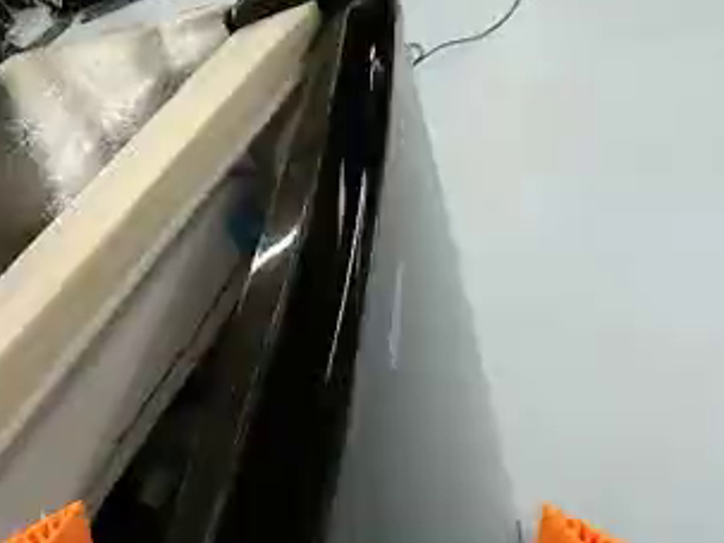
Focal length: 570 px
The spot at pixel (15, 259) closer than the spot at pixel (72, 144)? Answer: Yes.
The spot at pixel (665, 407) closer than the spot at pixel (706, 25)? Answer: Yes.
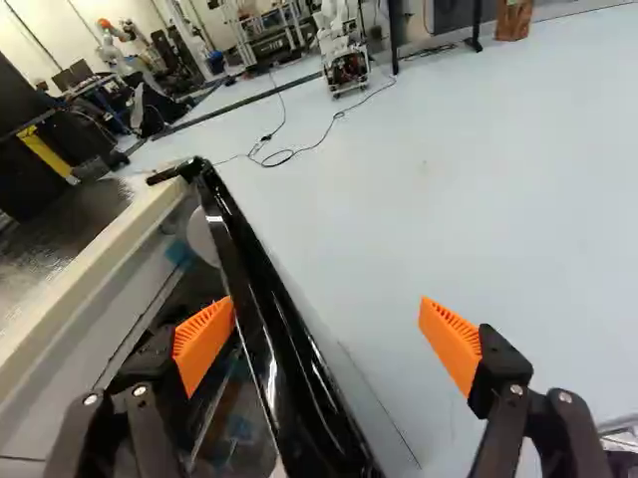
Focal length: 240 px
The spot at pixel (456, 441) closer than the spot at pixel (430, 184)? Answer: Yes.
The spot at pixel (334, 58) closer than the spot at pixel (559, 223)? Answer: No.
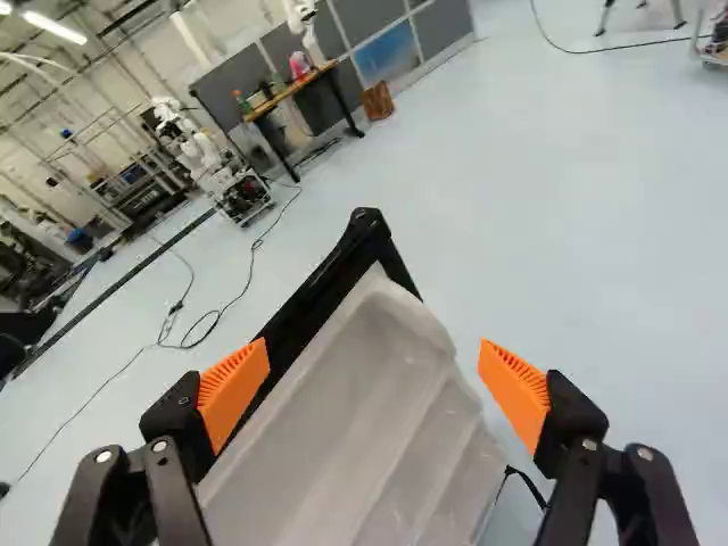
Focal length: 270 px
The spot at pixel (101, 205) closer than the spot at pixel (378, 191)? Answer: No.
The spot at pixel (613, 92) closer than the spot at pixel (101, 231)? Answer: Yes.
